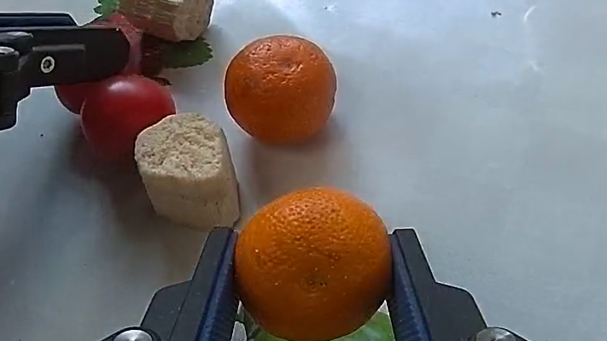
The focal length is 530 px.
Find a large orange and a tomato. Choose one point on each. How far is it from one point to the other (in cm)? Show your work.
Large orange: at (312, 257), depth: about 10.2 cm
Tomato: at (122, 107), depth: about 16.2 cm
Gap across the image: about 6.8 cm
Depth gap = 16.2 - 10.2 = 6.0 cm
Total distance = sqrt(gap across the image^2 + depth gap^2) = sqrt(6.8^2 + 6.0^2) = 9.1 cm
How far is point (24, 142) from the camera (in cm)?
19.5
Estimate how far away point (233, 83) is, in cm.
16.7
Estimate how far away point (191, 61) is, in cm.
20.9
